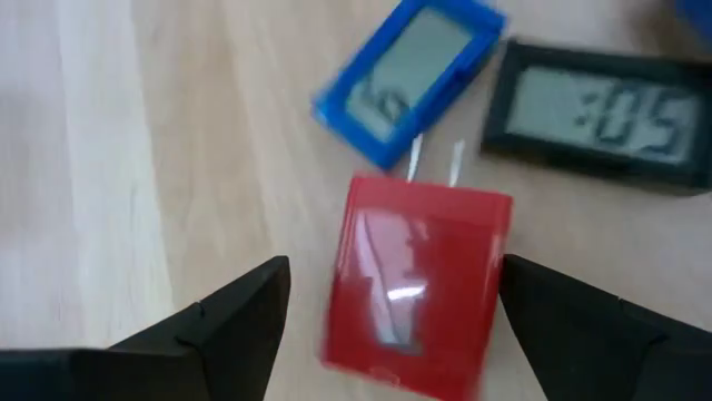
**Question:** From this vantage point, how far off is point (283, 233) in cm?
**Answer:** about 13.5 centimeters

**Question:** Camera distance of point (555, 143) in cm?
**Answer:** about 10.5 centimeters

**Question:** How far is point (338, 153) from where the picture was taken in cm?
**Answer:** about 13.5 centimeters

**Question:** Compute the depth of point (502, 363) in camera coordinates. (in cm)
**Answer:** about 10.9 centimeters

